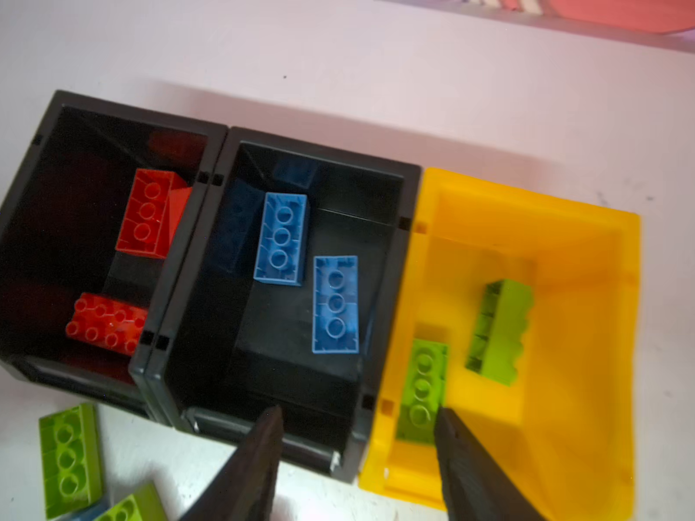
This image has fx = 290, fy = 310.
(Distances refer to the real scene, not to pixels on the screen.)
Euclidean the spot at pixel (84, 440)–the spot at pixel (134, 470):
4.1 cm
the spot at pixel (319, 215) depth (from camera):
24.6 cm
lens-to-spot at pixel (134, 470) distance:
22.2 cm
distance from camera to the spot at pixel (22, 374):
20.0 cm
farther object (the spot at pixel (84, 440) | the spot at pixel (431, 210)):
the spot at pixel (84, 440)
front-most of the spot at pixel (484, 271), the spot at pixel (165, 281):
the spot at pixel (165, 281)
